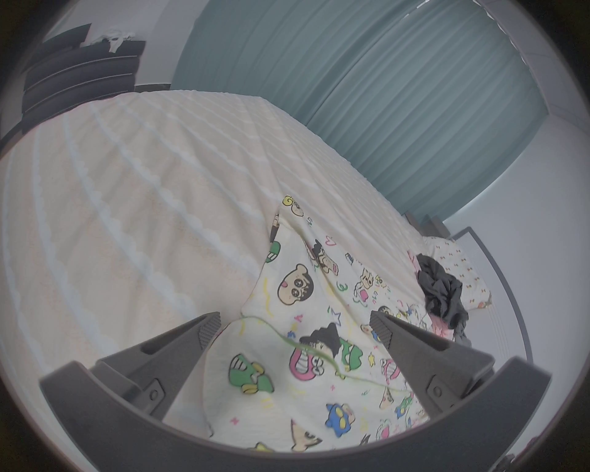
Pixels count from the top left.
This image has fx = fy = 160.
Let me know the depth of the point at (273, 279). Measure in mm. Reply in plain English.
The point at (273, 279) lies at roughly 171 millimeters from the camera.
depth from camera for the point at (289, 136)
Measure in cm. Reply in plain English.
The z-distance from the camera to the point at (289, 136) is 58.7 centimeters.
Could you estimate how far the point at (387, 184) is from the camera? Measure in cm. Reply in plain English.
Relative to the camera, the point at (387, 184) sits at a depth of 130.9 centimeters.
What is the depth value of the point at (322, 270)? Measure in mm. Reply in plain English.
From the lens, the point at (322, 270) is about 225 millimeters away.
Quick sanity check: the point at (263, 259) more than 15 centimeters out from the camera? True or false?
true
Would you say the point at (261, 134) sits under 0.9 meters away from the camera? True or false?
true
